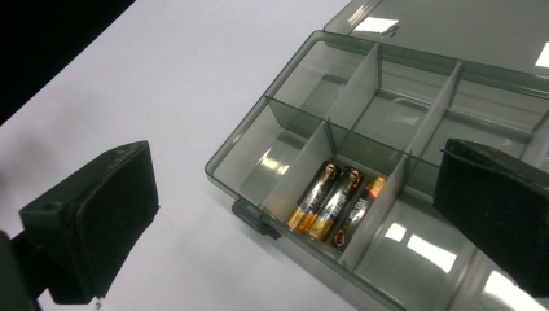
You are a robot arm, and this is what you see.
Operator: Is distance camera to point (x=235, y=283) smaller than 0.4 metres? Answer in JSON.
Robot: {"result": true}
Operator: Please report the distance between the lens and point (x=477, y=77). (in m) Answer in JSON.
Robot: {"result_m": 0.149}
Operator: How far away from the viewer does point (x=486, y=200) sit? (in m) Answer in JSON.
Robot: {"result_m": 0.069}
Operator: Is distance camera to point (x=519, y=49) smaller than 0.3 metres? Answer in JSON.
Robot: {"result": true}
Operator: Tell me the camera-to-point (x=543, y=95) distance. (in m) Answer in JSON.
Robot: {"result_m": 0.134}
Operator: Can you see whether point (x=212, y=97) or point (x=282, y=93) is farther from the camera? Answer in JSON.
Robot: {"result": "point (x=212, y=97)"}
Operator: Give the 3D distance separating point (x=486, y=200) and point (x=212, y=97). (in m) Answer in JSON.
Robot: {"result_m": 0.234}
